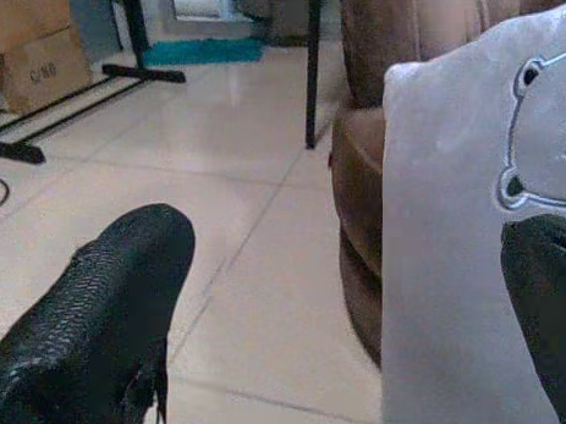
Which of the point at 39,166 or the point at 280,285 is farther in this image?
the point at 39,166

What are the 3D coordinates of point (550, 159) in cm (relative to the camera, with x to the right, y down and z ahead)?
(12.2, -2.4, 21.9)

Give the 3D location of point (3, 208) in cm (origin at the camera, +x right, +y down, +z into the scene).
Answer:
(-62.5, -0.9, 114.8)

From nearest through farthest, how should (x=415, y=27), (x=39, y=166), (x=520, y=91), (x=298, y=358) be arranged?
(x=520, y=91) < (x=415, y=27) < (x=298, y=358) < (x=39, y=166)

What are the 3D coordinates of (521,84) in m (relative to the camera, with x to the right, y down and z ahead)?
(0.117, -0.062, 0.236)

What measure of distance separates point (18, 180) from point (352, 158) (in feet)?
3.221

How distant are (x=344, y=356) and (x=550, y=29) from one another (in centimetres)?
61.9

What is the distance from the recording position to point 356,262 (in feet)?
2.294

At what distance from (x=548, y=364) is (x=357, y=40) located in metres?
0.546

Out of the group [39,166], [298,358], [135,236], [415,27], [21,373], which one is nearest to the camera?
[21,373]

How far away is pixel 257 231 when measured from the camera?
1.027m

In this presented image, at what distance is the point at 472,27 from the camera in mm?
650

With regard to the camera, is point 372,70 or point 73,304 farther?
point 372,70

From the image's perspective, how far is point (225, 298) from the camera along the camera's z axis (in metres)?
0.876

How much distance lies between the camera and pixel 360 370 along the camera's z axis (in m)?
0.741

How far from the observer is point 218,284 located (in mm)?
908

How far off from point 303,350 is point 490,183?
584 millimetres

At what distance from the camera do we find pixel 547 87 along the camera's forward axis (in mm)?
223

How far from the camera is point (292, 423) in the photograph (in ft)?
2.236

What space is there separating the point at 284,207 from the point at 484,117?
84.6cm

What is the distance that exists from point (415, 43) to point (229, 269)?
542mm

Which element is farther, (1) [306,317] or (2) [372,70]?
(1) [306,317]

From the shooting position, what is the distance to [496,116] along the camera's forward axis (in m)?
0.247
